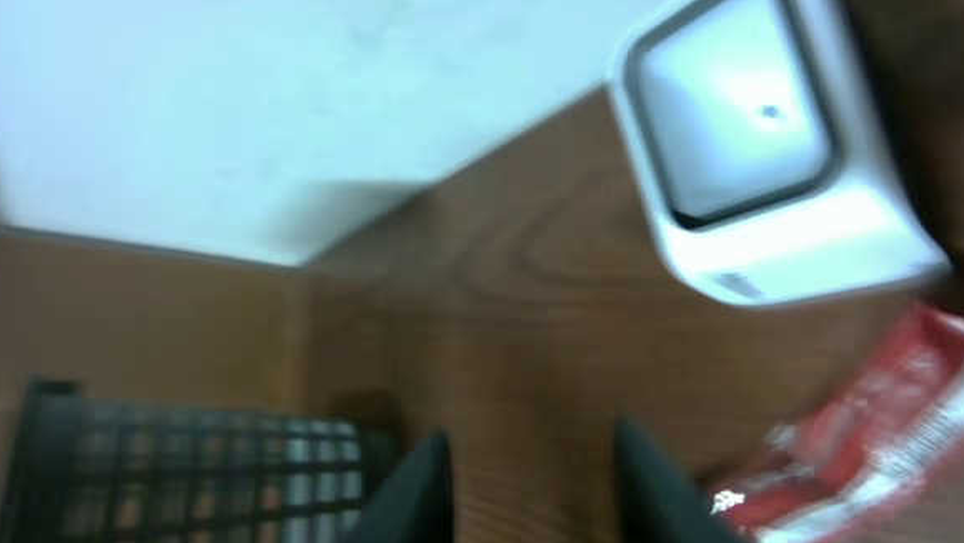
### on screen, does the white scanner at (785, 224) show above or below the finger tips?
above

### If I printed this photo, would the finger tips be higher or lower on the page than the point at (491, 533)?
higher

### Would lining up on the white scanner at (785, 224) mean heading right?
yep

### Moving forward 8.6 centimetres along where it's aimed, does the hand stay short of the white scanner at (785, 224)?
yep

